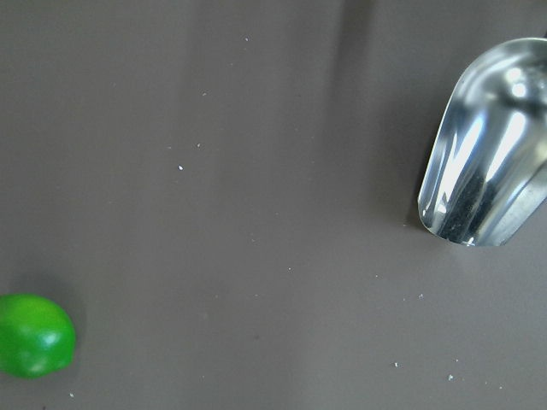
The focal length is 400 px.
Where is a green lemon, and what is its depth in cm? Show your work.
Location: (33, 336)
Edges: (38, 295), (38, 377)
Span in pixels = 377 − 295 = 82 px
True span ≈ 5.7 cm
Distance from the camera = focal length × true span ÷ span in pixels = 400 × 5.7 ÷ 82 = 27.8 cm
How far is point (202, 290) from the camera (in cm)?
31.1
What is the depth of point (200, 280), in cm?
31.2
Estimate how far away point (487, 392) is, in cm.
29.0
